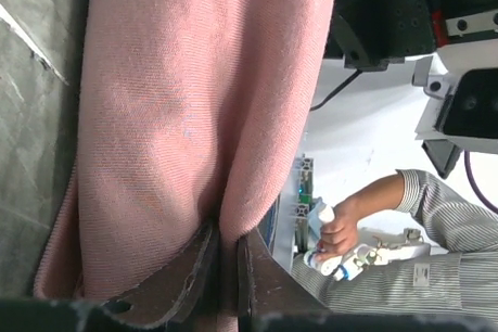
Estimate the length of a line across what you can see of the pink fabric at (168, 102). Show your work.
Actual size ≈ 6.6 cm
Edge pixels: (83, 87), (302, 127)
Size in the image = √((302 − 83)² + (127 − 87)²) = 223 px
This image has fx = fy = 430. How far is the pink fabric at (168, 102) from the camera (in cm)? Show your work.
Distance from the camera = focal length × actual size ÷ size in the image = 430 × 6.6 ÷ 223 = 12.7 cm
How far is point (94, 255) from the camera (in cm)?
11.8
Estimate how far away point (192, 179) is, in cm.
13.3
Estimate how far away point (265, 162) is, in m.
0.13
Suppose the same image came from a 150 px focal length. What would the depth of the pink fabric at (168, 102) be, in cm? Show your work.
Distance from the camera = focal length × actual size ÷ size in the image = 150 × 6.6 ÷ 223 = 4.4 cm
